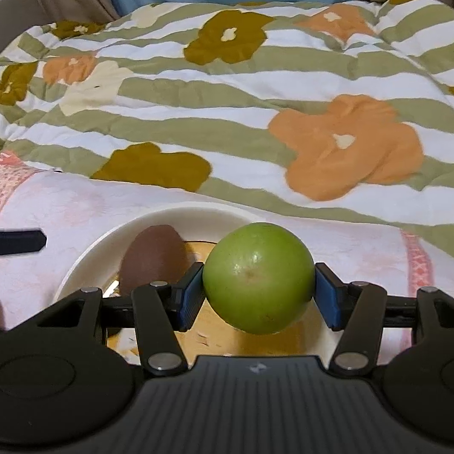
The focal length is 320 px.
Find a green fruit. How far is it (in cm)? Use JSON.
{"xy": [257, 274], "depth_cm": 11.3}
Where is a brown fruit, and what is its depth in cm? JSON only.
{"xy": [158, 254], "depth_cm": 19.8}
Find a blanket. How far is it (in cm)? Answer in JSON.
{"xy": [354, 111], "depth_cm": 56.5}
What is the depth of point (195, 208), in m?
0.222
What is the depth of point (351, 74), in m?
0.610
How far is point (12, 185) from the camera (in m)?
0.331
